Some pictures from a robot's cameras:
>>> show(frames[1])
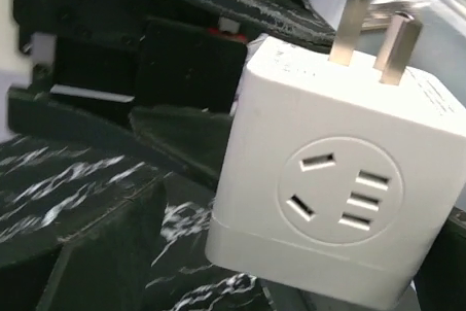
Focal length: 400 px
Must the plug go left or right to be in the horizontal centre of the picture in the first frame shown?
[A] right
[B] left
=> [B]
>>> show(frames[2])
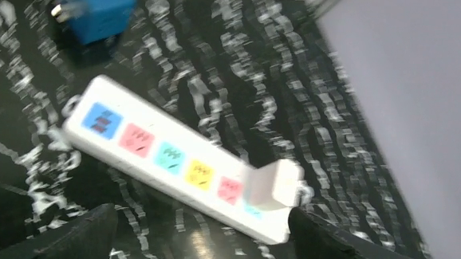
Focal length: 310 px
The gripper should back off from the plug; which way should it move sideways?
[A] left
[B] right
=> [B]
